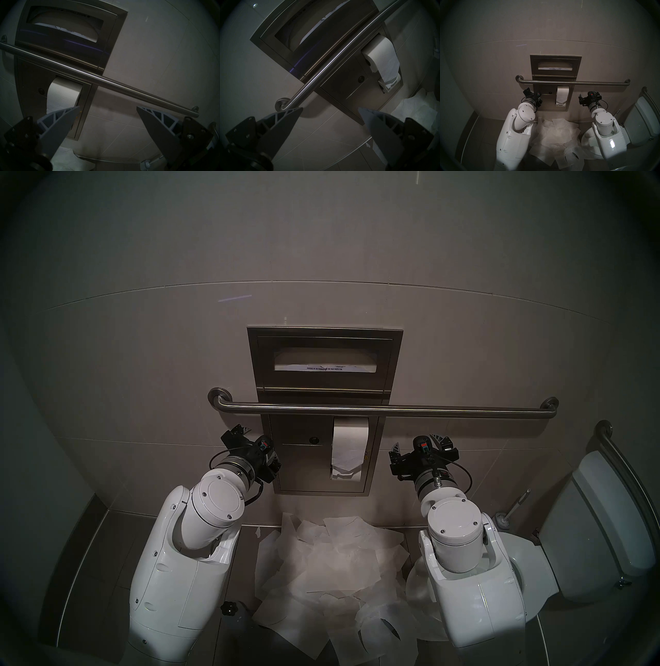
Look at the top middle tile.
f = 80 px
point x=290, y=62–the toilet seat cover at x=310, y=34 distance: 11.3 cm
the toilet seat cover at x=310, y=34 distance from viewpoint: 26.0 cm
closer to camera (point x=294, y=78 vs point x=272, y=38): point x=272, y=38
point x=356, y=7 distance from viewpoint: 26.0 cm
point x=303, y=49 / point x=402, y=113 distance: 87.7 cm
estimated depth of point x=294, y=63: 27.9 cm
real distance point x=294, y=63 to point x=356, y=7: 31.1 cm
